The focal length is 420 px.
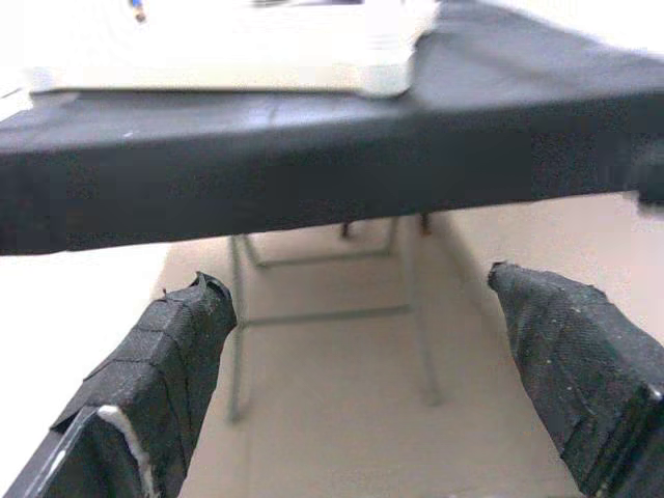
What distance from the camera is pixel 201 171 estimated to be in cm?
32.4

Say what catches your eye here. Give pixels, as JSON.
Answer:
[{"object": "thin metal legs", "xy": [239, 331]}]

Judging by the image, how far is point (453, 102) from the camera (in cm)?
31.9

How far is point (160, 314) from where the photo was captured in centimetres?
7.9

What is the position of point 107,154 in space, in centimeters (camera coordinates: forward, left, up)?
(32.0, 17.1, 7.1)

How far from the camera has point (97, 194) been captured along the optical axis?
33.5 centimetres

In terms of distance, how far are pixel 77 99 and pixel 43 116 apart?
4.1cm

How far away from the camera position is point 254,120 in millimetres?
325

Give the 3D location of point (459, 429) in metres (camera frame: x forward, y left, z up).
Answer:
(0.817, -0.241, -0.349)

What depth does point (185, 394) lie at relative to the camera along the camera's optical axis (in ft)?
0.248

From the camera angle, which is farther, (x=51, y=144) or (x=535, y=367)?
(x=51, y=144)

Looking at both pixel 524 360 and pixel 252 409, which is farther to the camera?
pixel 252 409

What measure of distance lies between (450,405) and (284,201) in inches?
26.83

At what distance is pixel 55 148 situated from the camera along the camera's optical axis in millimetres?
323

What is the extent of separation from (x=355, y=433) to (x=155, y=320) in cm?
83.3

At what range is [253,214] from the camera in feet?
1.107

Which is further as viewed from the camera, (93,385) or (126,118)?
(126,118)

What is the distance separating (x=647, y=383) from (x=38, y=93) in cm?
54.2
